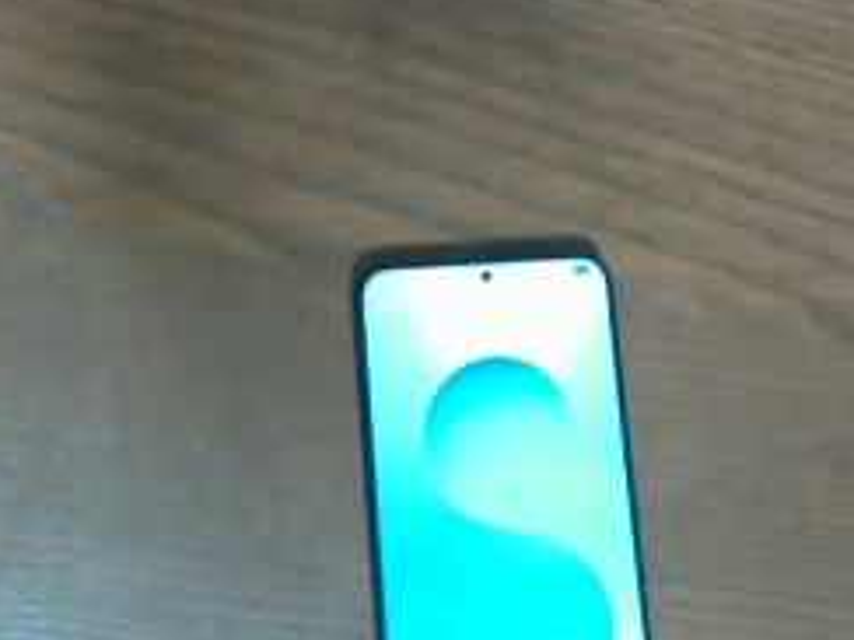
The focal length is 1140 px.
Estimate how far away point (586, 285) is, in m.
0.328
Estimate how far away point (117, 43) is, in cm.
32.2
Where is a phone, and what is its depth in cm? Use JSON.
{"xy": [498, 466], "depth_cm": 31.2}
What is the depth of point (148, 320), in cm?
30.7
